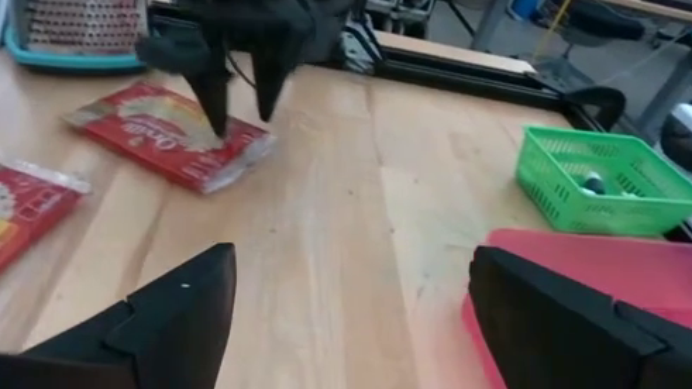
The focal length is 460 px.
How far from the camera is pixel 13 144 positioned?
14.05 inches

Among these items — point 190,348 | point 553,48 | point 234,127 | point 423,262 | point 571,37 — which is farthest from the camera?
point 553,48

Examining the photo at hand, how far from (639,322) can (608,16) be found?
3235 millimetres

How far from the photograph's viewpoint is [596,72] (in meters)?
3.243

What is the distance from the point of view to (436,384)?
0.972 ft

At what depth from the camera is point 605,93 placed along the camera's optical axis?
26.48 inches

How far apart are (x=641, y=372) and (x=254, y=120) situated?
1.478 ft

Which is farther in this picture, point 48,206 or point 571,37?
point 571,37

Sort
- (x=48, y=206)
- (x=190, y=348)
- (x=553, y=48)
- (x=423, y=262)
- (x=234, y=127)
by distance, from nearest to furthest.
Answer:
1. (x=190, y=348)
2. (x=48, y=206)
3. (x=423, y=262)
4. (x=234, y=127)
5. (x=553, y=48)

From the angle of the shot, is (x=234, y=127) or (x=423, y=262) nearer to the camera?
(x=423, y=262)

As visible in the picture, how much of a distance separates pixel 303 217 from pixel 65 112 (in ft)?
0.820

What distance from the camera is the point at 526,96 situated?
2.203 ft

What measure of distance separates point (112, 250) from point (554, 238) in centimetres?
31.4

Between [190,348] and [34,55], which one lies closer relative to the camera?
[190,348]

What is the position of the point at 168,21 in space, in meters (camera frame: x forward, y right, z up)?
(0.579, -0.236, 0.229)

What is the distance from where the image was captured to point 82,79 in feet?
1.492

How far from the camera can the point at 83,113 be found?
39.8 cm

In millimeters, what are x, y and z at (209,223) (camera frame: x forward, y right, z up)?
(349, -107, -23)

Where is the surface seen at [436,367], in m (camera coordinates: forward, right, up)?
(0.305, 0.058, -0.112)

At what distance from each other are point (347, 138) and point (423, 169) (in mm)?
86

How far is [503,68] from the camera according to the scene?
75.4 centimetres

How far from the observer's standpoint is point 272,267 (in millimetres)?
334

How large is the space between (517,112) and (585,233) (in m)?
0.247
